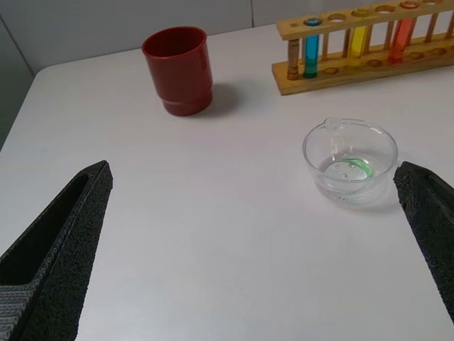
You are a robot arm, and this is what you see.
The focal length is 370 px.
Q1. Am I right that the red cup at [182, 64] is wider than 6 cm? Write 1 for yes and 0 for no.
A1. 1

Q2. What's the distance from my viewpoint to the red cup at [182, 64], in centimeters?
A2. 43.6 cm.

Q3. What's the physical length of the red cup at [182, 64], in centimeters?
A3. 11.4 cm.

